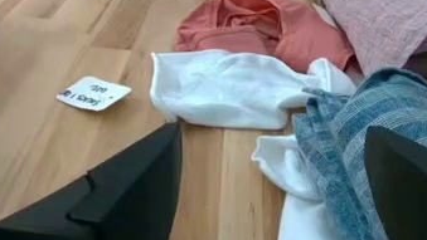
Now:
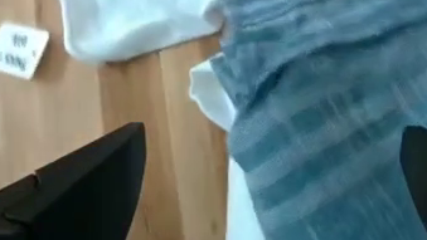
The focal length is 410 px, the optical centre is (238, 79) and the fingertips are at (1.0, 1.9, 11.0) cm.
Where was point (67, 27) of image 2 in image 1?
[155, 84]
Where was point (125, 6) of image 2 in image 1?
[206, 90]
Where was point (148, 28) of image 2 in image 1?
[222, 107]
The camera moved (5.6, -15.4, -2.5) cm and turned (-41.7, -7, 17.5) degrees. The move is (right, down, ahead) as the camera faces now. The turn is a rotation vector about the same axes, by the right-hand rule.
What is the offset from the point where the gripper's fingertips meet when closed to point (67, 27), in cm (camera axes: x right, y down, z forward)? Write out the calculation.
Same point in image 1: (155, 84)
Lens distortion: small
Corrected for the turn = (155, 84) rotated by (41.7, 7, -17.5) degrees = (143, -239)
Parallax in y = -239 - 27 = -266 px
Pixels from centre = -239 - 79 = -318 px
Depth = (focal length * move down - pixels from centre * move ahead) / parallax = (410 * (-15.4) - (-318) * (-2.5)) / (-266) = (-6314 - 795) / (-266) = -7109 / (-266) = 26.7 cm
Right of the camera = (x - centre x) * depth / focal length = (67 - 238) * 26.7 / 410 = -11.1 cm
Down from the camera = (y - centre y) * depth / focal length = (27 - 79) * 26.7 / 410 = -3.4 cm
From the fingertips = (right, down, depth) - fingertips = (-11.1, -3.4, 26.7) - (1.0, 1.9, 11.0) = (-12.1, -5.3, 15.7) cm
Between the fingers? no
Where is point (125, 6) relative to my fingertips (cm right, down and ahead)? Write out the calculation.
Same point in image 1: (206, 90)
Lens distortion: small
Corrected for the turn = (206, 90) rotated by (41.7, 7, -17.5) degrees = (206, -256)
Parallax in y = -256 - 6 = -262 px
Pixels from centre = -256 - 79 = -335 px
Depth = (focal length * move down - pixels from centre * move ahead) / parallax = (410 * (-15.4) - (-335) * (-2.5)) / (-262) = (-6314 - 837.5) / (-262) = -7151.5 / (-262) = 27.3 cm
Right of the camera = (x - centre x) * depth / focal length = (125 - 238) * 27.3 / 410 = -7.5 cm
Down from the camera = (y - centre y) * depth / focal length = (6 - 79) * 27.3 / 410 = -4.9 cm
From the fingertips = (right, down, depth) - fingertips = (-7.5, -4.9, 27.3) - (1.0, 1.9, 11.0) = (-8.5, -6.8, 16.3) cm
Between the fingers? no
